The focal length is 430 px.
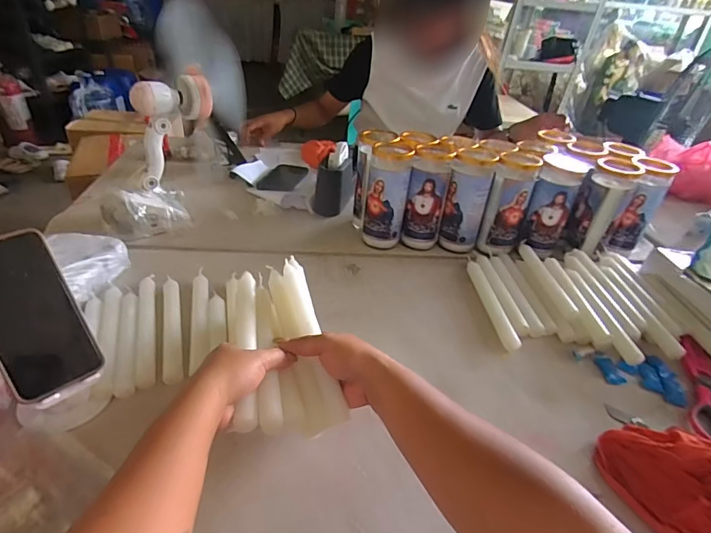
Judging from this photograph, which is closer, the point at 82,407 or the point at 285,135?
the point at 82,407

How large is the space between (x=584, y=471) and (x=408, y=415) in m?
0.243

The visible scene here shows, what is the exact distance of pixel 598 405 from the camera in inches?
21.96

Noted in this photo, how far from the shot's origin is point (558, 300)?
68.9 centimetres

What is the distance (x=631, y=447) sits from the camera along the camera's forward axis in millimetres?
480

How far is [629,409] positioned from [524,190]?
0.388 meters

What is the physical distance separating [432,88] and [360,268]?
0.840 m

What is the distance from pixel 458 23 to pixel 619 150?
0.623 meters

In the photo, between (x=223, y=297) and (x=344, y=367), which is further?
(x=223, y=297)

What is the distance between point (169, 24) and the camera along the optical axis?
766 millimetres

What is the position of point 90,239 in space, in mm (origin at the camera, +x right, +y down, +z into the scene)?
(-418, -42, 673)

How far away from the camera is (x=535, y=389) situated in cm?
56.1

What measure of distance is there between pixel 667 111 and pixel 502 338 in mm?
1891

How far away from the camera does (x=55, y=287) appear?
1.436ft

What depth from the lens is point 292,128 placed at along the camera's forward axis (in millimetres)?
1498

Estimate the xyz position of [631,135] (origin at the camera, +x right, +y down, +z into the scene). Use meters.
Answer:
(1.316, -0.624, 2.113)

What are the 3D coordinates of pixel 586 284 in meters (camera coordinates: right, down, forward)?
(0.378, 0.030, 0.724)

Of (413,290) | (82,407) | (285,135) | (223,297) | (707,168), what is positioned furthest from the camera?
(285,135)

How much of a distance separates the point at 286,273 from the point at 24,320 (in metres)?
0.273

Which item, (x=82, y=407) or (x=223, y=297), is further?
(x=223, y=297)

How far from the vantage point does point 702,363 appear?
63.0cm

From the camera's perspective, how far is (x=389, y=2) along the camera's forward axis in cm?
127.6

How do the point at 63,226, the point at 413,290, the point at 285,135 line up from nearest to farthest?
the point at 413,290
the point at 63,226
the point at 285,135
